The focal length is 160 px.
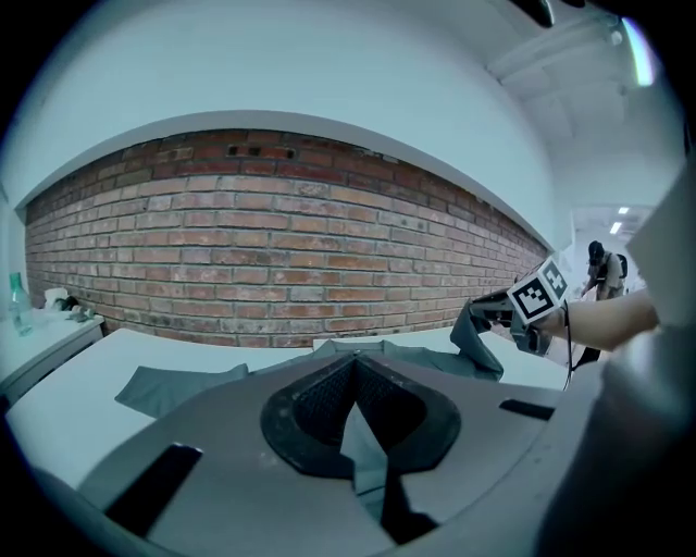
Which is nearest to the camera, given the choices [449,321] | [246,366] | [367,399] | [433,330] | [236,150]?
[367,399]

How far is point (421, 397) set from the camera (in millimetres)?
56

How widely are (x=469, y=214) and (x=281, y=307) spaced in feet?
3.256

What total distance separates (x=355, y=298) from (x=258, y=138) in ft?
2.162

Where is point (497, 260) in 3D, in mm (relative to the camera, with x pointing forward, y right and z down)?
(899, 991, -109)

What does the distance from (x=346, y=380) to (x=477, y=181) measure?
859 mm

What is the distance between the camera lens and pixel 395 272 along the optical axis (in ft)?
2.104

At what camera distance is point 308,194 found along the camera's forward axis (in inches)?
19.41

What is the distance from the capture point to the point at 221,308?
457 millimetres

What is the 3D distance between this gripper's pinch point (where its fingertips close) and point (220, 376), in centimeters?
41.3

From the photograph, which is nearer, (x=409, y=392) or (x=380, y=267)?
(x=409, y=392)

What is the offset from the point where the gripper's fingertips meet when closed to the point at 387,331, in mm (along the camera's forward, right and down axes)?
(567, 146, 182)

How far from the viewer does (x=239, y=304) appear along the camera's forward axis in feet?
1.564

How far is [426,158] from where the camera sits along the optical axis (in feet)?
1.574

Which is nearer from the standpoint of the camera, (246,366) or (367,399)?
(367,399)

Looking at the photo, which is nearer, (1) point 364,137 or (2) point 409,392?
(2) point 409,392

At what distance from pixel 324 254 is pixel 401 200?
1.216ft

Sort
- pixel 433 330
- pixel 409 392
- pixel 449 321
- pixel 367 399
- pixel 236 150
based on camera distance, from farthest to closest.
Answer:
pixel 449 321 → pixel 433 330 → pixel 236 150 → pixel 367 399 → pixel 409 392

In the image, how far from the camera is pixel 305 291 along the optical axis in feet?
1.776

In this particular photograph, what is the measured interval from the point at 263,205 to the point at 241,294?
11.62 inches

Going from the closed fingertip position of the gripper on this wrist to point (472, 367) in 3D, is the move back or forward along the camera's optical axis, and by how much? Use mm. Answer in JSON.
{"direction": "forward", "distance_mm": 231}

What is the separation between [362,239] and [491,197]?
0.733m

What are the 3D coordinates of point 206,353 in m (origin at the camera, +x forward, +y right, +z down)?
(0.365, -0.431, 0.227)

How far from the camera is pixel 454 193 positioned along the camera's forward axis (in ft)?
2.237

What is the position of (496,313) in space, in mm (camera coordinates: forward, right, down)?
(250, 277, 72)

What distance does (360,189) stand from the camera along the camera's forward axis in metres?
0.544

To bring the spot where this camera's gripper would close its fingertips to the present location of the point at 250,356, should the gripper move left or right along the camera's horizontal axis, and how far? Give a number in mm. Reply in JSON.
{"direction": "left", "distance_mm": 302}
